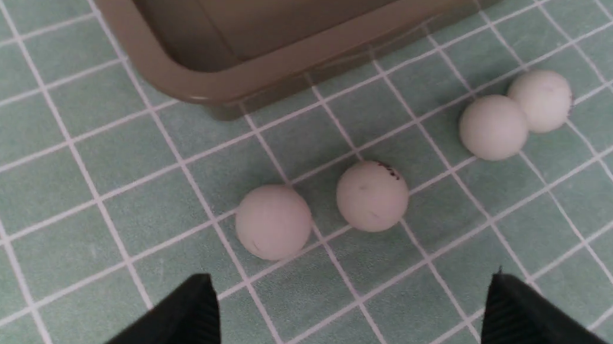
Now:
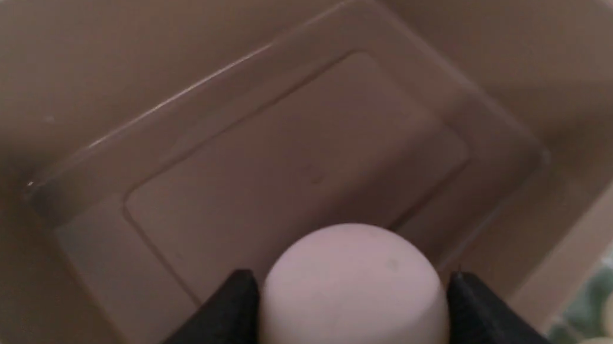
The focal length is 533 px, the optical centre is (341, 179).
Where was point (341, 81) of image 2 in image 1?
out of view
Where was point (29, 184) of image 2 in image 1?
out of view
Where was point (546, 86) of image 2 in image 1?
out of view
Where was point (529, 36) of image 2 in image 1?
out of view
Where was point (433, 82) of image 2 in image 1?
out of view
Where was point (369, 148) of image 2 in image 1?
out of view
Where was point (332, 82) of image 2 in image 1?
out of view
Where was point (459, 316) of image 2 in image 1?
on the gripper
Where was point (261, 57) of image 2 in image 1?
out of view
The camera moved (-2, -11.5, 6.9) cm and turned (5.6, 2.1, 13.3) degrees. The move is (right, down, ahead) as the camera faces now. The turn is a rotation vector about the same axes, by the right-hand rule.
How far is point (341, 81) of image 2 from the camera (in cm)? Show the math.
Same point in image 1: out of view, so can't triangulate
Depth ~ 32.3 cm
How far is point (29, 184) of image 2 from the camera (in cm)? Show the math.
Same point in image 1: out of view, so can't triangulate
Depth ~ 25.8 cm
